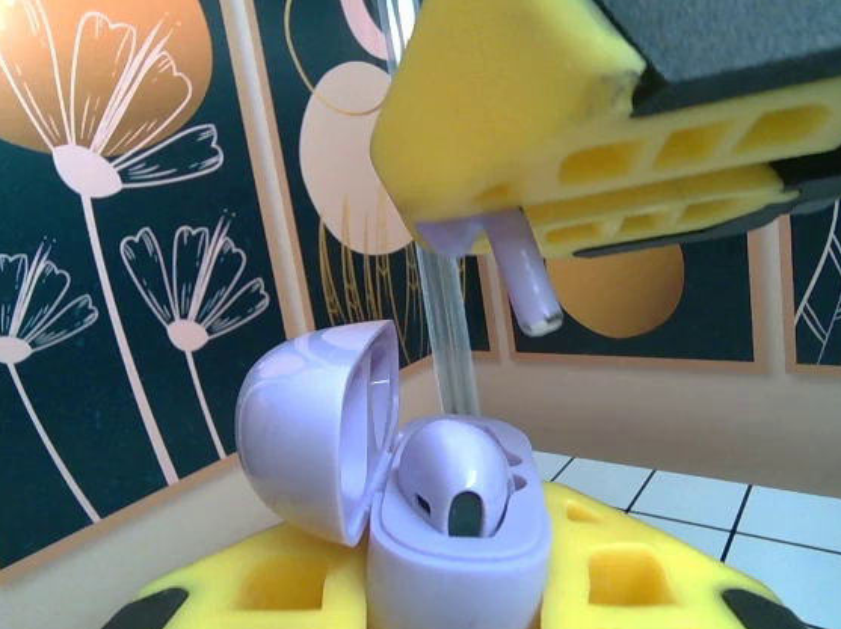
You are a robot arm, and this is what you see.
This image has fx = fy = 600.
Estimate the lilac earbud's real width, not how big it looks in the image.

Looks like 0.5 inches.

